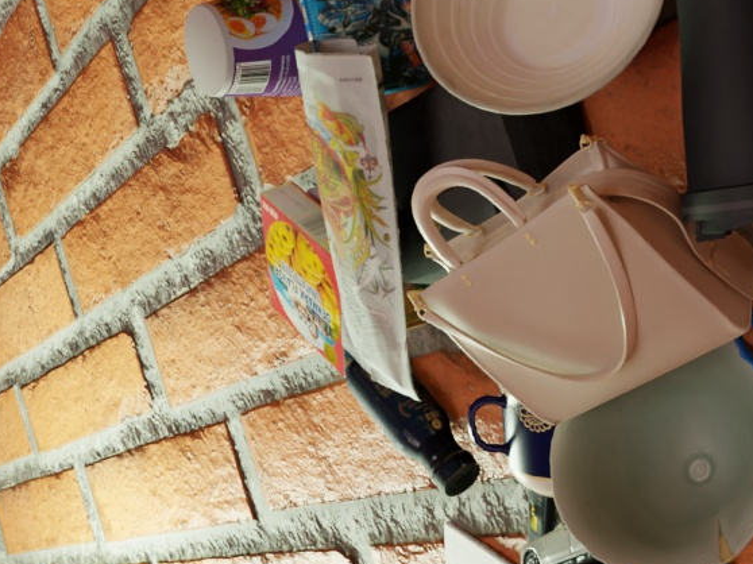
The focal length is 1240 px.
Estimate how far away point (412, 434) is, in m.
1.094
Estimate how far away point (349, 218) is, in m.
0.930
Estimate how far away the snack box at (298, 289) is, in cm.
120.4
